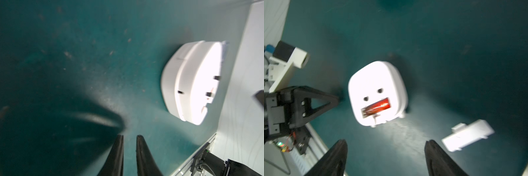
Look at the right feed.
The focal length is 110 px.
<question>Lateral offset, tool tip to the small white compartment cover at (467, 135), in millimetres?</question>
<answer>110 mm right</answer>
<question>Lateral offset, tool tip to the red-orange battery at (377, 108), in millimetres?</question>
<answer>13 mm left</answer>
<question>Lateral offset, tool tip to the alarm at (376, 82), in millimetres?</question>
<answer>15 mm left</answer>
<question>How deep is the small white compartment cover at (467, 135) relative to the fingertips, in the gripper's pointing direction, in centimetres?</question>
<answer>~4.5 cm</answer>
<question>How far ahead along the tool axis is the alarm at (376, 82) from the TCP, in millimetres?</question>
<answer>~98 mm</answer>
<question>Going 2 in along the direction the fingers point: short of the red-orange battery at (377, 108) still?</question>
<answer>Yes</answer>
